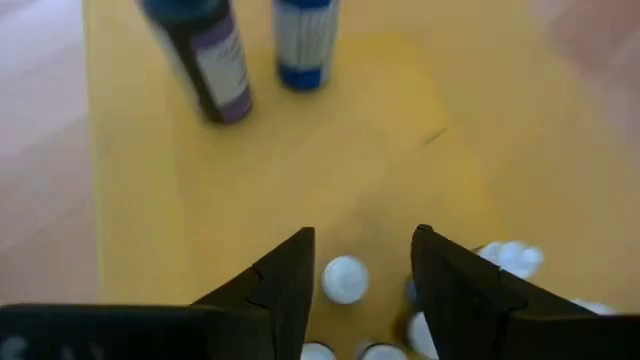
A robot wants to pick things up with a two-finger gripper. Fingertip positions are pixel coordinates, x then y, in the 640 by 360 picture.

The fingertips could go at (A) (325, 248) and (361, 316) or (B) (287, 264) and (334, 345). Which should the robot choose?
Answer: A

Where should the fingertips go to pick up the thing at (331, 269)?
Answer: [[316, 246], [365, 323]]

